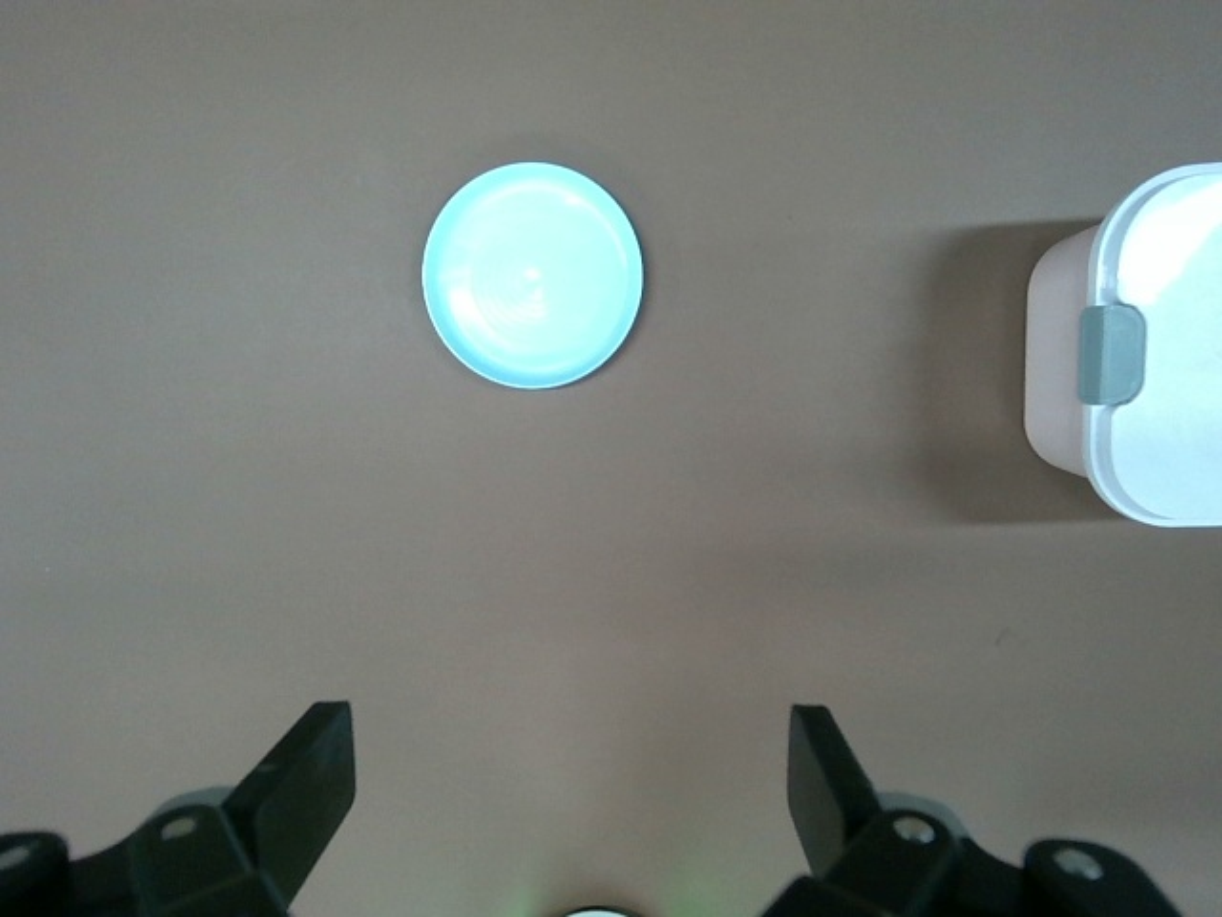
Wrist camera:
To centre the box at (1146, 365) by trimming the frame, which side should I trim, right or left? Format: JSON -> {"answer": "left"}
To drag the box at (1146, 365) away from the centre of the photo, which way should it be pulled, left or right? Format: JSON -> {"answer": "right"}
